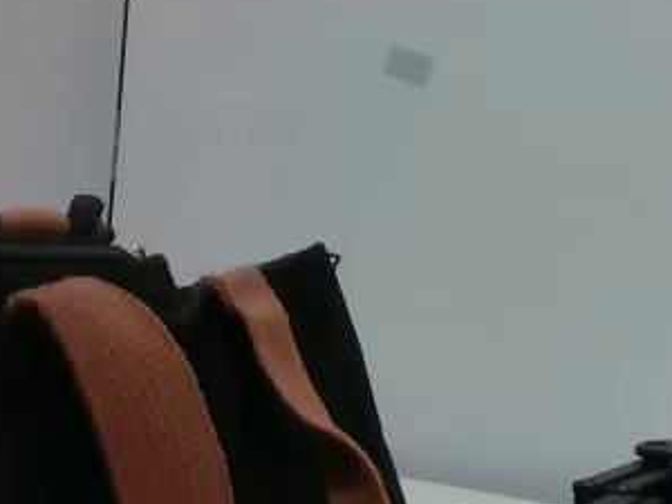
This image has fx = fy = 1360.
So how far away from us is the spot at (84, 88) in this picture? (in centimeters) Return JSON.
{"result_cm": 87.9}
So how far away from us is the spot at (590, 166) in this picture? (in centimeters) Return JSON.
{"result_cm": 82.8}
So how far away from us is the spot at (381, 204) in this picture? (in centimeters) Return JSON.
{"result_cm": 87.3}
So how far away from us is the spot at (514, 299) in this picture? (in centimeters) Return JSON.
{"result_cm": 85.2}
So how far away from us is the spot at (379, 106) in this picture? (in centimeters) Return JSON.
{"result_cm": 86.7}
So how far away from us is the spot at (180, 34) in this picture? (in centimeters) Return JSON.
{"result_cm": 90.4}
